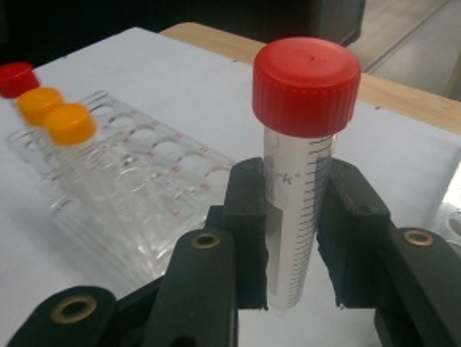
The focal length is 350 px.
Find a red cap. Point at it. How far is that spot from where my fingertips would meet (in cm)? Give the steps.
Where the fingertips would meet: pixel (294, 211), depth ≈ 11.2 cm
Red cap: pixel (306, 69), depth ≈ 6.2 cm
Forward = object depth - fingertip depth = 6.2 - 11.2 = -5.0 cm
Right of the fingertips ≈ -0.2 cm
Down from the fingertips ≈ -2.8 cm
Straight-line distance = √(forward² + right² + down²) = √((-5.0)² + (-0.2)² + (-2.8)²) = 5.7 cm
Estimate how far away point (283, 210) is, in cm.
8.6
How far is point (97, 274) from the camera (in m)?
0.241
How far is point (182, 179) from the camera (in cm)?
20.6
